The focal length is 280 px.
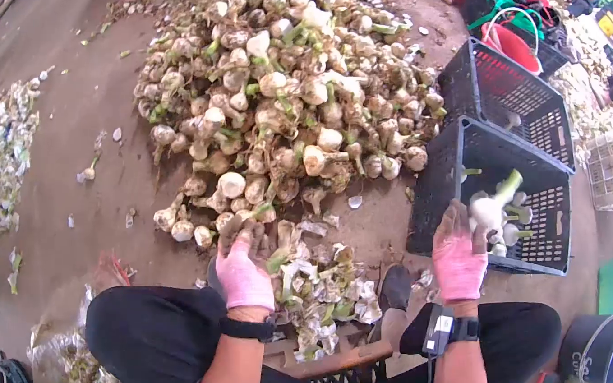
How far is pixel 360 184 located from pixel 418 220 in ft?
0.59

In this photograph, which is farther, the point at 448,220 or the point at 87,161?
the point at 87,161

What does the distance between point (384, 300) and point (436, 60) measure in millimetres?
812

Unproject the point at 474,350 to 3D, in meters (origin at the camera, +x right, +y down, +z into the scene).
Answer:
(0.240, 0.217, 0.289)

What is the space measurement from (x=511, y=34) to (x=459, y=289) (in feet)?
3.04

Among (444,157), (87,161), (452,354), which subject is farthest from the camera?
(87,161)

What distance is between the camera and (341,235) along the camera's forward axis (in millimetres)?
682

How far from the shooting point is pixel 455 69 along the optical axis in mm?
691

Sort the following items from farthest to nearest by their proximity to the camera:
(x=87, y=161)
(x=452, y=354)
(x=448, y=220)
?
(x=87, y=161)
(x=448, y=220)
(x=452, y=354)

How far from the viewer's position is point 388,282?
0.62 meters

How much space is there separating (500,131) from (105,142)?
111.4cm

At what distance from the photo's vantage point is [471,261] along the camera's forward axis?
1.132ft

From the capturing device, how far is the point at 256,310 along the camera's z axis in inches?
12.15

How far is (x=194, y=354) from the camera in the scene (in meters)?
0.28

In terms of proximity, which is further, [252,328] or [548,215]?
[548,215]

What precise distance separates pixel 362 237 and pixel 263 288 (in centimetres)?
39.5

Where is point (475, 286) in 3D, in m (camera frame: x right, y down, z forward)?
(0.251, 0.134, 0.334)

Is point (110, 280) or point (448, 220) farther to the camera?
point (110, 280)

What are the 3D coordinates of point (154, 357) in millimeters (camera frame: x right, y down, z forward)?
(-186, 198, 253)

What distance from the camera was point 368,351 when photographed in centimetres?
44.5

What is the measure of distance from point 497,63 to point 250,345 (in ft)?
3.10

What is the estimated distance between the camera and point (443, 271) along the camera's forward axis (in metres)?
0.36

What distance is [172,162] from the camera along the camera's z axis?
27.86 inches
